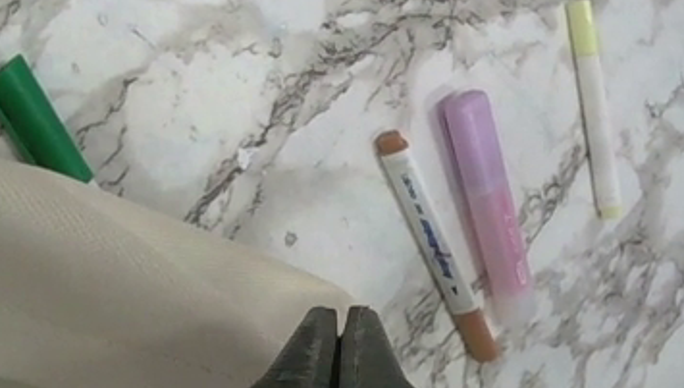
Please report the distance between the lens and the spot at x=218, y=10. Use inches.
11.9 inches
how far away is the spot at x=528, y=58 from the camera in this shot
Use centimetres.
42.9 centimetres
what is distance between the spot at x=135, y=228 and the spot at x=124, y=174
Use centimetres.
9.6 centimetres
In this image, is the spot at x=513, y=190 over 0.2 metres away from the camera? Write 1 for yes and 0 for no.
1
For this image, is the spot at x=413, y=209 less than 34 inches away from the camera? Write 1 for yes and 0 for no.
1
